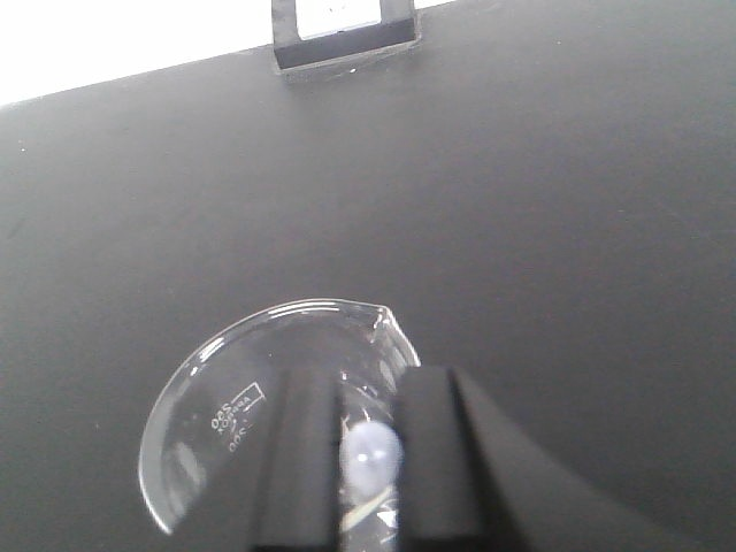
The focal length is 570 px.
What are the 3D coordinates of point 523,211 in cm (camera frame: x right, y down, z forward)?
(8.9, -2.7, 32.3)

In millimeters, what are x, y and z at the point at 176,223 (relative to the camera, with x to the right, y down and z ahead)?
(-135, -24, 403)

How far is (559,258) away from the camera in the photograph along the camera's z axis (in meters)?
0.287

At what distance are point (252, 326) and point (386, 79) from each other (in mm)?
380

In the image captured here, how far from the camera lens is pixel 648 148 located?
13.34 inches

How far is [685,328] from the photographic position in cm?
23.8

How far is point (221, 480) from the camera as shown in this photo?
78 mm

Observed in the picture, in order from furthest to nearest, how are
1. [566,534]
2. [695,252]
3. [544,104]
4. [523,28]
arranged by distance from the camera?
[523,28] → [544,104] → [695,252] → [566,534]

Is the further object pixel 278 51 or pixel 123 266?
pixel 278 51

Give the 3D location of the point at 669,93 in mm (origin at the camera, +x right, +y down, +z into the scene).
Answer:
(200, -109, 378)

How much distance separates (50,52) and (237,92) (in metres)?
0.280

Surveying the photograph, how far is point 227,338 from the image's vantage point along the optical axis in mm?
170

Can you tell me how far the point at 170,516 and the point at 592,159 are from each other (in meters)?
0.302

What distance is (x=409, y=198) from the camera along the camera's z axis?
36.0cm

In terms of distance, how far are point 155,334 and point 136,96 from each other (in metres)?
0.402

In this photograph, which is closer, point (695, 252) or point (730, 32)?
point (695, 252)

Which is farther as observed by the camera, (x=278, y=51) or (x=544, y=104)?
(x=278, y=51)

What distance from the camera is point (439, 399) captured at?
0.096 meters

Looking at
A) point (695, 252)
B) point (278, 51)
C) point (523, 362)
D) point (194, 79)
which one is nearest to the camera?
point (523, 362)

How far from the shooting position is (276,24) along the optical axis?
58.4 cm

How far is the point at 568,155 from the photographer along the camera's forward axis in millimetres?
353

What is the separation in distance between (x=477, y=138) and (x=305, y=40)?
25.9 cm

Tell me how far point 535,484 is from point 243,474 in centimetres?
3.9
